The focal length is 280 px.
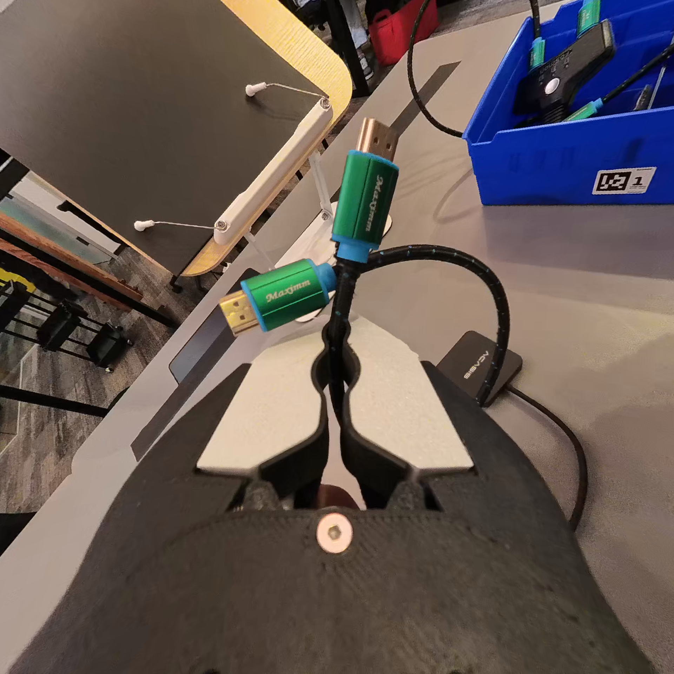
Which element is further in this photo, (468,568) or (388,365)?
(388,365)

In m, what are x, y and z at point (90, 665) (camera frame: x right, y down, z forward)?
(-0.032, 0.042, 0.036)

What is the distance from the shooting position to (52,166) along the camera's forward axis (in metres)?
0.30

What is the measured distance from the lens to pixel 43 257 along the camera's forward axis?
1.41 m

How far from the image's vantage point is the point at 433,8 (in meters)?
2.10

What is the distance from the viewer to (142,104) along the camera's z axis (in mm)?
319

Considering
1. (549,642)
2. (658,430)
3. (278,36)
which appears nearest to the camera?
(549,642)

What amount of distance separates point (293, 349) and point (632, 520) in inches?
10.82

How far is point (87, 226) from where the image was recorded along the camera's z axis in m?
2.97

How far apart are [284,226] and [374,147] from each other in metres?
0.54

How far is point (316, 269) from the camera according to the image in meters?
0.10

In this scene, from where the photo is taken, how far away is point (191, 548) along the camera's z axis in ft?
0.15

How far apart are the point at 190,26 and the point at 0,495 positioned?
319.7cm

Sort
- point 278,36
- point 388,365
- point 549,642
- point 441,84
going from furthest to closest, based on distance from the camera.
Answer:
1. point 441,84
2. point 278,36
3. point 388,365
4. point 549,642

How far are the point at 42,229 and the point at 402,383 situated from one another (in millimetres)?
4155

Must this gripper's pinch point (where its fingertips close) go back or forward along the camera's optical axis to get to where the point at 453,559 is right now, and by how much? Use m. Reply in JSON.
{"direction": "back", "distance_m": 0.097}

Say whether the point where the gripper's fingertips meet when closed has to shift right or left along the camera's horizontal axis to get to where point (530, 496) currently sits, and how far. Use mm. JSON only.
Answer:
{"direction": "right", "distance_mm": 39}

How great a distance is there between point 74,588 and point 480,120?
1.472 ft

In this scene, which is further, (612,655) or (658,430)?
(658,430)

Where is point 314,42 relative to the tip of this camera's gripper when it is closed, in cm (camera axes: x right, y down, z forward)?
(-2.9, -35.5, 20.9)

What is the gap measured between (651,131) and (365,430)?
0.35 meters

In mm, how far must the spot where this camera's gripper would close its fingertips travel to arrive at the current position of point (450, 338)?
219

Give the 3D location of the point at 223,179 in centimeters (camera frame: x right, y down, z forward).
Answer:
(-13.0, -18.0, 32.3)

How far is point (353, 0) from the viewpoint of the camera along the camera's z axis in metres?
2.02

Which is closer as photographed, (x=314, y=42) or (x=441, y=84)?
(x=314, y=42)

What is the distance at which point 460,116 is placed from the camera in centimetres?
48.7

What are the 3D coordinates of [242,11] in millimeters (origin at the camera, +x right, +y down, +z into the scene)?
(-113, -387, 336)
